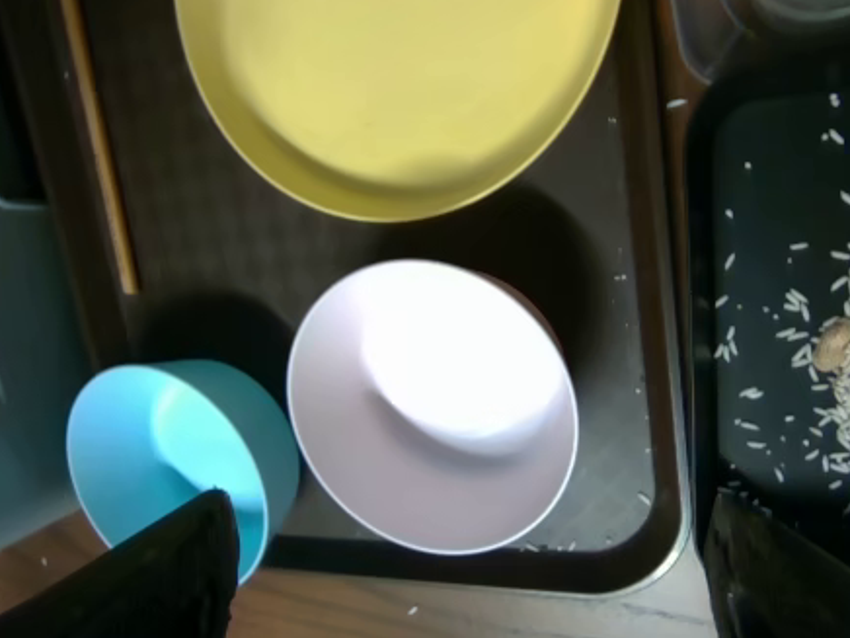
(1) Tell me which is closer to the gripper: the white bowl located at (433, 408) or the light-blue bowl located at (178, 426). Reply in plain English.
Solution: Nearer: the white bowl
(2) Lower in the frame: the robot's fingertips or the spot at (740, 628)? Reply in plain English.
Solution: The spot at (740, 628) is lower in the frame.
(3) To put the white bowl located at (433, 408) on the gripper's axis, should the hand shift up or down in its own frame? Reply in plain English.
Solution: In the tool frame, the vertical direction toward the white bowl located at (433, 408) is down.
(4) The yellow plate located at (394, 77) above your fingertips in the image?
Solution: Yes.
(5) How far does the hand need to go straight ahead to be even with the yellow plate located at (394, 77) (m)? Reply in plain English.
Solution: 0.206 metres or so.
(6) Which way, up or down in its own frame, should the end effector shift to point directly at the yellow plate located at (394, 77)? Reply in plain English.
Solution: To aim directly at the yellow plate located at (394, 77), the end effector must shift, in its own frame, up.
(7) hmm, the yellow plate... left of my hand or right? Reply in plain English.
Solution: Left!
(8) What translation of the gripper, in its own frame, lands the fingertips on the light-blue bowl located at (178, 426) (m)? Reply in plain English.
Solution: Move the gripper 0.159 metres to the left, 0.128 metres down and 0.217 metres forward.
